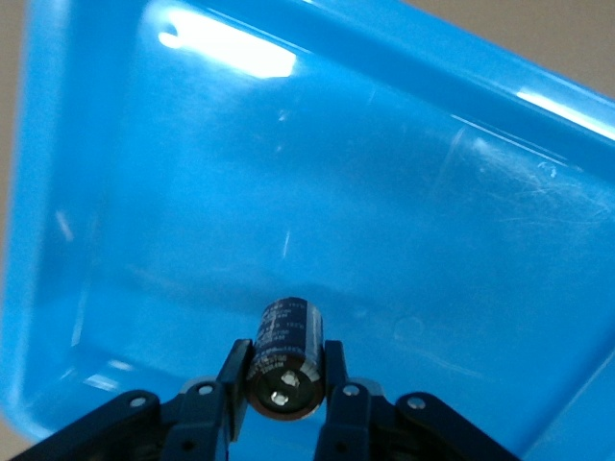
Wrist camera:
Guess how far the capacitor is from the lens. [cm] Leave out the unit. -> 13.3
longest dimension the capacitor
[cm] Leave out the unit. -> 5.0
